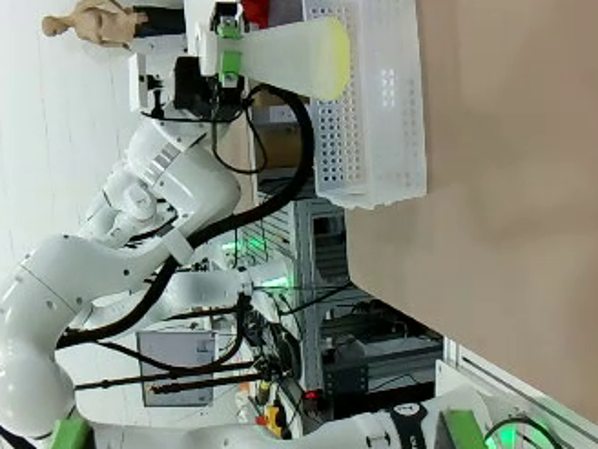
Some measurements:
> Point to a flask, then give the depth in metres. Answer "null" if you can't see it.
<307, 57>, 0.80 m
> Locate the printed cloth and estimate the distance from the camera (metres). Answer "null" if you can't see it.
null
